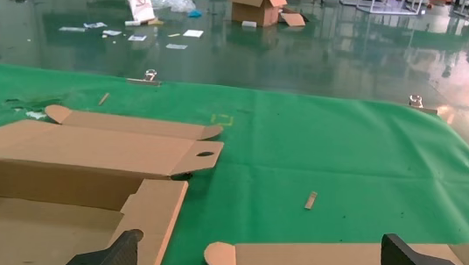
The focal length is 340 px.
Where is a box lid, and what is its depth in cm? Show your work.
Pixel: (65, 116)
Opposite edges: (47, 113), (217, 135)
Size in the image = sqrt((217 - 47)**2 + (135 - 113)**2) = 171 px
Actual size ~ 29.2 cm
Distance from the camera = focal length * actual size / size in the image = 340 * 29.2 / 171 = 58.1 cm
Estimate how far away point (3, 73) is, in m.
0.740
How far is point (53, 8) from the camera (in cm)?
427.0
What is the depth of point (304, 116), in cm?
65.0
